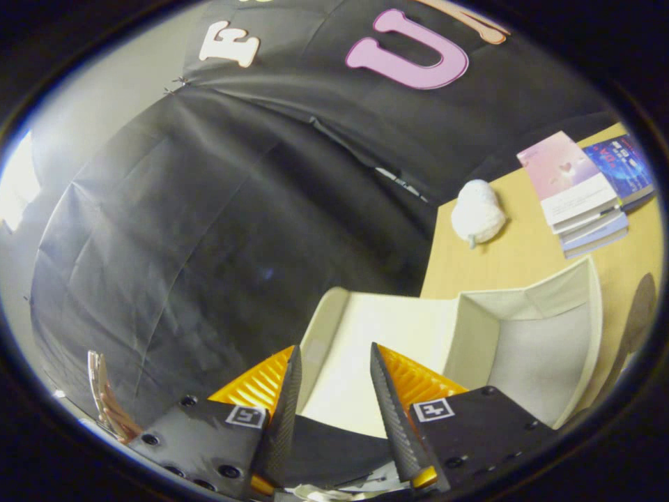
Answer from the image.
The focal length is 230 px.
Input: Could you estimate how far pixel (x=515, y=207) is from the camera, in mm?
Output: 414 mm, roughly.
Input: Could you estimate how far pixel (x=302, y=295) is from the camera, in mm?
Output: 638 mm, roughly.
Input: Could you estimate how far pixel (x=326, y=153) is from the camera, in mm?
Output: 723 mm, roughly.
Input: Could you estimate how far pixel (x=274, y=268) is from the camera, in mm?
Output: 635 mm, roughly.
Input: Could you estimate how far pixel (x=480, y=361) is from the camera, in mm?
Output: 263 mm, roughly.
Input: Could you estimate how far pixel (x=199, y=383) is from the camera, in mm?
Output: 502 mm, roughly.
